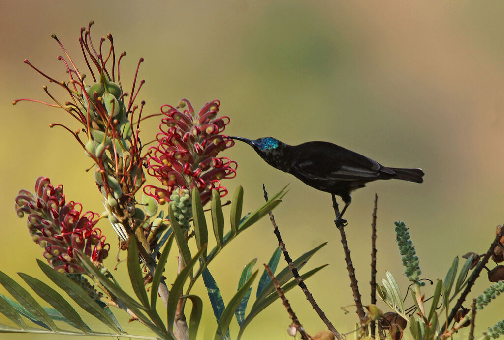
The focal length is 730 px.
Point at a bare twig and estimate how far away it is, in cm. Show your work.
Position in the image: (349, 265)
Endpoints: (332, 194), (363, 324)
Span in the image = √((363 − 332)² + (324 − 194)²) = 134 px
Real span ≈ 8.7 cm
Depth = focal length × real span / span in the image = 730 × 8.7 / 134 = 47.4 cm
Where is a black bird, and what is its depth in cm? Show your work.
Position in the image: (328, 166)
Endpoints: (229, 137), (421, 182)
Span in the image = √((421 − 229)² + (182 − 137)²) = 197 px
Real span ≈ 16.5 cm
Depth = focal length × real span / span in the image = 730 × 16.5 / 197 = 61.1 cm
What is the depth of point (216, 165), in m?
0.493
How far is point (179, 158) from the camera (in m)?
0.486
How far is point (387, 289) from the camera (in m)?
0.514
